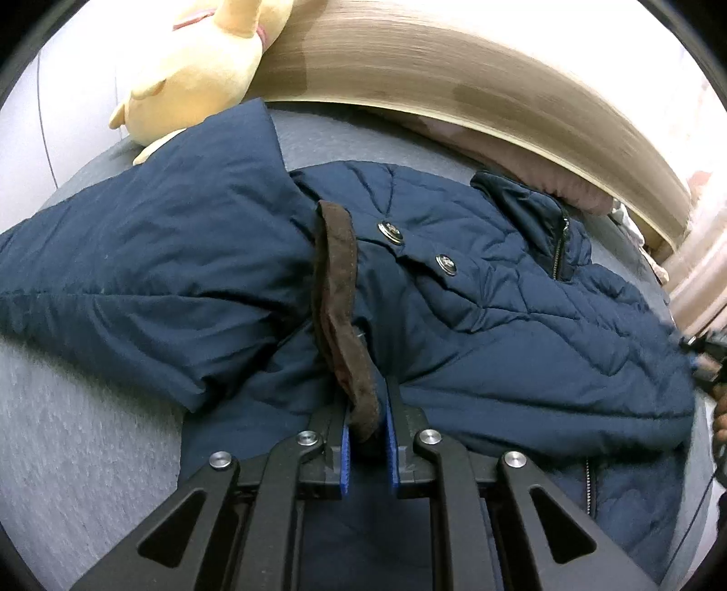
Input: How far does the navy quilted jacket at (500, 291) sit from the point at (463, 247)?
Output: Around 44 millimeters.
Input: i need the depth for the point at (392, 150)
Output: Around 333 millimeters.
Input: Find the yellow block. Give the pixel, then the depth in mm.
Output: Not in frame.
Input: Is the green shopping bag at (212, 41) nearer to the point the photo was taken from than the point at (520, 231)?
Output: Not in the image.
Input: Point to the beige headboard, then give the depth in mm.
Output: (500, 105), 286 millimeters
